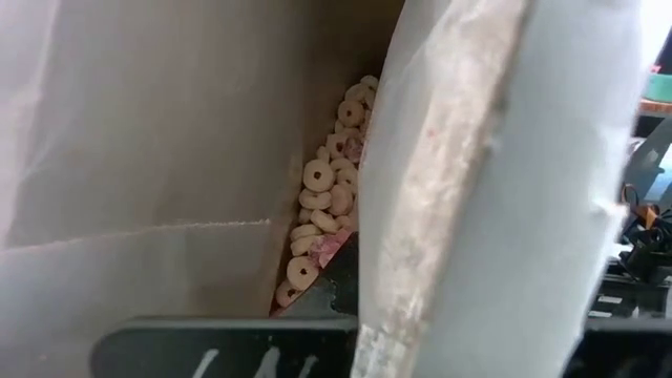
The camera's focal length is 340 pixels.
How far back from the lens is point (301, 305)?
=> 6.2 cm
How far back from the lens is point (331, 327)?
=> 3.5 cm
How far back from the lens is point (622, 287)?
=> 71.1 cm
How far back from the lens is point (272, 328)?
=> 3.4 cm
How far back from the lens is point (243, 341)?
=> 3.4 cm
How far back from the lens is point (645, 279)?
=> 71.0 cm
